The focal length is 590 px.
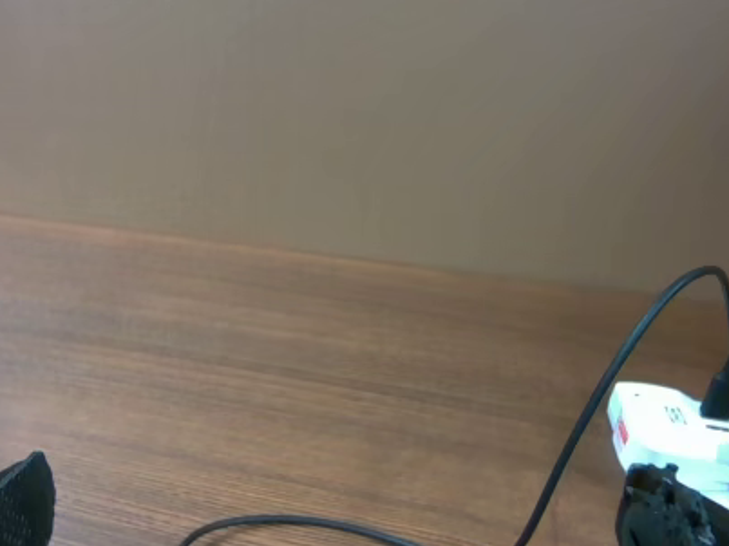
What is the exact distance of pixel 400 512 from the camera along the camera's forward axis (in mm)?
325

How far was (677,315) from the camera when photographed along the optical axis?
1.853ft

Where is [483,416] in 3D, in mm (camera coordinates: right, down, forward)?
(82, 99, 407)

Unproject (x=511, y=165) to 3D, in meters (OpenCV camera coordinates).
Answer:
(0.139, -0.102, 0.565)

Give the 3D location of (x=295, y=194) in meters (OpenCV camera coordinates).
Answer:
(-0.072, -0.081, 0.608)

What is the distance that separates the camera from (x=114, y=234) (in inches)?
25.20

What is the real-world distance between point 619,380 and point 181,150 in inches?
18.27

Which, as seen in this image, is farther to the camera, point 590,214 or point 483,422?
point 590,214

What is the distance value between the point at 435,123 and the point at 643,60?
7.20 inches

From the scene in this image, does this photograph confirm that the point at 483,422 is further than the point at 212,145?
No

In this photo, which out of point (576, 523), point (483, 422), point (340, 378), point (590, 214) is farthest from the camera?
point (590, 214)

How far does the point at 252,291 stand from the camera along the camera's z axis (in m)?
0.543

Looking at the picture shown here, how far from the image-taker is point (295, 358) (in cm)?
45.0

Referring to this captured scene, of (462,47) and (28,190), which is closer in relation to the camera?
(462,47)

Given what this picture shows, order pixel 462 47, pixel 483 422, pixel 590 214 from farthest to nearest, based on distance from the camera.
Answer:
pixel 590 214 → pixel 462 47 → pixel 483 422

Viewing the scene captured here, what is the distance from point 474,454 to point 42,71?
559 mm

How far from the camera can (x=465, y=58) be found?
1.736 feet

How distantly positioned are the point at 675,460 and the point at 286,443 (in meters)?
0.220

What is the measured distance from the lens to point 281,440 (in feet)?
1.211

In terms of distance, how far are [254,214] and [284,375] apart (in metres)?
0.245

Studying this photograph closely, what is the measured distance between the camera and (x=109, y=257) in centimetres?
58.7

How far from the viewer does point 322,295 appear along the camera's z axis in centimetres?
54.9

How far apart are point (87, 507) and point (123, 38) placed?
44.6cm
